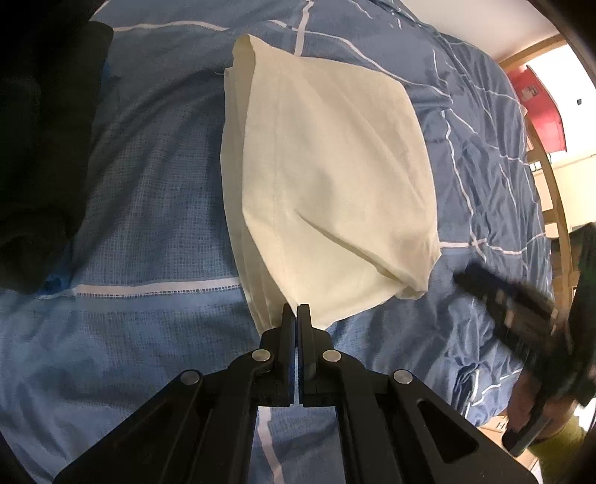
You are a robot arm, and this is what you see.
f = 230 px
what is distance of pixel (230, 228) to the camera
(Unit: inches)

about 5.5 inches

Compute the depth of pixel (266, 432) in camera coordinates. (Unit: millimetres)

about 130 millimetres

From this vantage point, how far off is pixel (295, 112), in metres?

about 0.114 metres

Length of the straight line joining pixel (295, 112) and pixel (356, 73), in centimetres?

about 11.0 centimetres

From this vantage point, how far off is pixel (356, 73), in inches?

about 6.2 inches

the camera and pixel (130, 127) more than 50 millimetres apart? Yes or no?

yes

